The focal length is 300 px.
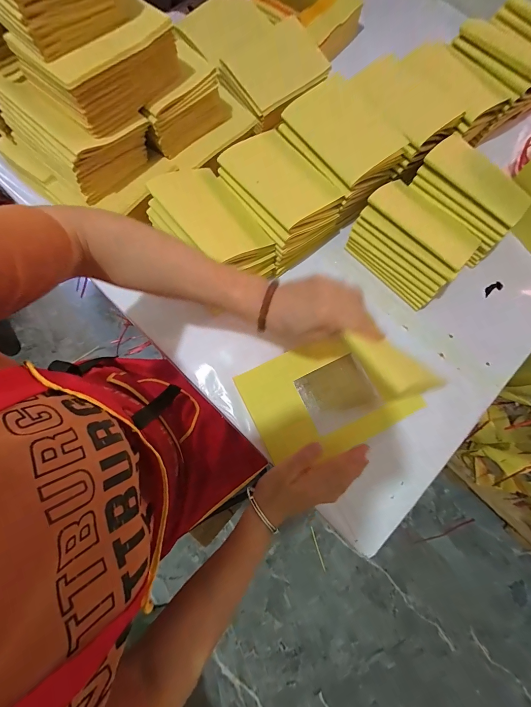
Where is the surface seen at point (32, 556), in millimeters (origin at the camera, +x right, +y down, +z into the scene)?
(-123, 107, 161)

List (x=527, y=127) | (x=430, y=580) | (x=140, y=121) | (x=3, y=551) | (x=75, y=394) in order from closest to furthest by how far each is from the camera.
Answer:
(x=3, y=551), (x=75, y=394), (x=140, y=121), (x=527, y=127), (x=430, y=580)

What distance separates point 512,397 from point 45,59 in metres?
1.029

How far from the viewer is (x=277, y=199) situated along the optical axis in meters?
0.444

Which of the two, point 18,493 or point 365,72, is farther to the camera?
point 365,72

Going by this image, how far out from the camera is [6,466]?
0.164m

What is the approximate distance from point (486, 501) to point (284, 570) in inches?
33.35

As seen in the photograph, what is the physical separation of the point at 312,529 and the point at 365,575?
261 mm

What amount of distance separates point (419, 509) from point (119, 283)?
55.67 inches

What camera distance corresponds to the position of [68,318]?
1.256 m

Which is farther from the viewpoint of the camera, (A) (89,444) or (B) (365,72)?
(B) (365,72)

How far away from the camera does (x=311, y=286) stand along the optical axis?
31.1 cm

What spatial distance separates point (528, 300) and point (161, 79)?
2.152 ft

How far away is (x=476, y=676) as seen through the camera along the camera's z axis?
111.0 centimetres

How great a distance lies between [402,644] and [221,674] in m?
0.689

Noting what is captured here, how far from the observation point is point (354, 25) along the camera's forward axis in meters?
0.628

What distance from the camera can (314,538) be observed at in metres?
1.188

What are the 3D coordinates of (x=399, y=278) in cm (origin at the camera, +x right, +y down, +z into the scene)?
(21.2, -11.9, 48.2)

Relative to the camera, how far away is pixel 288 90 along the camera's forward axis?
544 mm

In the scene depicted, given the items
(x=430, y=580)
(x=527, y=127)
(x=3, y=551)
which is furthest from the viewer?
(x=430, y=580)

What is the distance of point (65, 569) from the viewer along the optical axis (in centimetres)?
17.7

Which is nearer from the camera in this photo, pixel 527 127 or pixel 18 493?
pixel 18 493

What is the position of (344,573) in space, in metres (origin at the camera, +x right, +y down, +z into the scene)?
(0.311, 0.863, 1.190)
